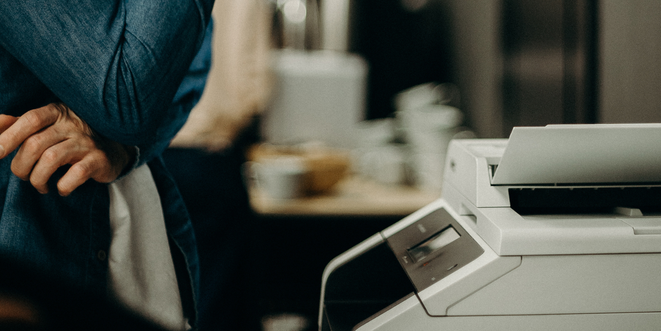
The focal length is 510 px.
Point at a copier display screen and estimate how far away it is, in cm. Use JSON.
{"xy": [433, 244], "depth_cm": 80.7}
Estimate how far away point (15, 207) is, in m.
0.718
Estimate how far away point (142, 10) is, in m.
0.678
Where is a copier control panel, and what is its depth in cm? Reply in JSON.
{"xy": [433, 248], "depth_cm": 79.1}
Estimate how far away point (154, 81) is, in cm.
69.3
